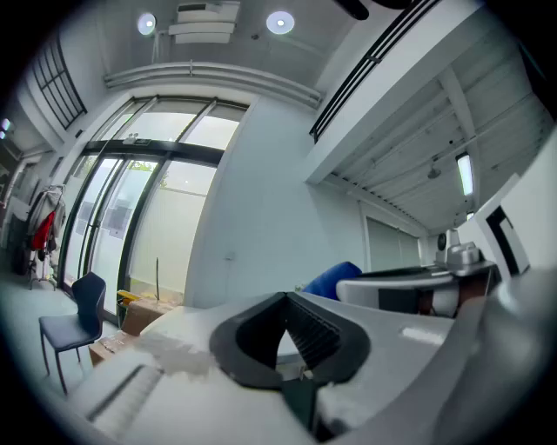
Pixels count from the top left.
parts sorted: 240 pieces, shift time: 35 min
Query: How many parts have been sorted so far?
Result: 240 pieces have been sorted so far.
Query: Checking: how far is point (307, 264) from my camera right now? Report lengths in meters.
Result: 1.42 m
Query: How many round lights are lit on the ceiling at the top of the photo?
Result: There are two round lights lit at the top.
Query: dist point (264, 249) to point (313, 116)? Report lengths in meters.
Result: 3.15 m
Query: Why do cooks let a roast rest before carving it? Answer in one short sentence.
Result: Resting helps the meat keep its juices when it's cut.
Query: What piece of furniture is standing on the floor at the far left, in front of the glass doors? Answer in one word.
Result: Chair
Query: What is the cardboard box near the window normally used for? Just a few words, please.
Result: Storing or shipping things
